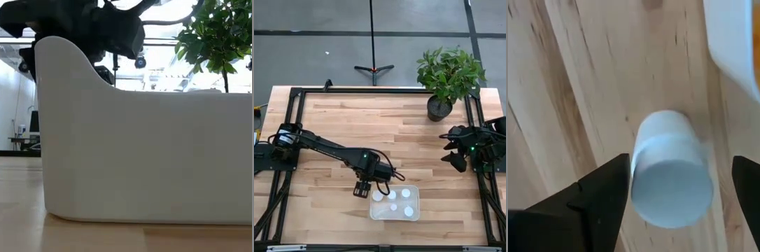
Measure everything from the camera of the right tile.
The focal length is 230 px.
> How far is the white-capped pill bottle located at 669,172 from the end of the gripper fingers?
Around 0.018 m to the white-capped pill bottle located at 669,172.
